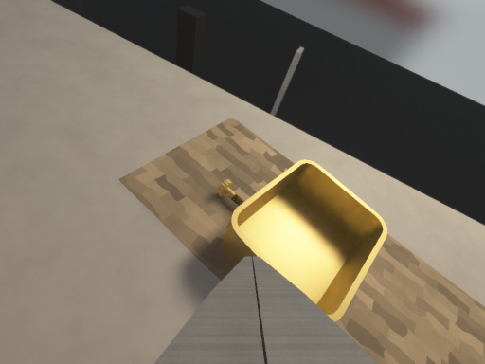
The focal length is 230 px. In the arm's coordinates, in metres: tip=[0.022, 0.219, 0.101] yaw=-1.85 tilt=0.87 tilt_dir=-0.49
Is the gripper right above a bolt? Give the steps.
Bolt: at (227, 191)
Spot straight below the gripper: (213, 306)
Gap right in the image ≈ 0.007 m
Gap up in the image ≈ 0.151 m
Image right, in the arm's axes = (cos(yaw), sin(yaw)) = (cos(-1.85), sin(-1.85)) = (-0.276, -0.961)
Image up, in the arm's axes = (-sin(yaw), cos(yaw)) = (0.961, -0.276)
Move = gap right * image right + gap up * image up = 0.007 * (-0.276, -0.961) + 0.151 * (0.961, -0.276) = (0.143, -0.048) m
Target = tip + move = (0.022, 0.219) + (0.143, -0.048) = (0.165, 0.171) m
Distance to move = sqrt(0.143^2 + (-0.048)^2) = 0.151 m
Lined up (within 0.02 m)? 0.151 >= 0.02, so no
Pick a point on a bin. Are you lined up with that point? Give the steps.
Bin: at (309, 234)
Spot straight below the gripper: (213, 306)
Gap right in the image ≈ 0.139 m
Gap up in the image ≈ 0.102 m
Image right, in the arm's axes = (cos(yaw), sin(yaw)) = (cos(-1.85), sin(-1.85)) = (-0.276, -0.961)
Image up, in the arm's axes = (-sin(yaw), cos(yaw)) = (0.961, -0.276)
Move = gap right * image right + gap up * image up = 0.139 * (-0.276, -0.961) + 0.102 * (0.961, -0.276) = (0.060, -0.162) m
Target = tip + move = (0.022, 0.219) + (0.060, -0.162) = (0.082, 0.057) m
Distance to move = sqrt(0.060^2 + (-0.162)^2) = 0.173 m
Lined up (within 0.02 m)? 0.173 >= 0.02, so no
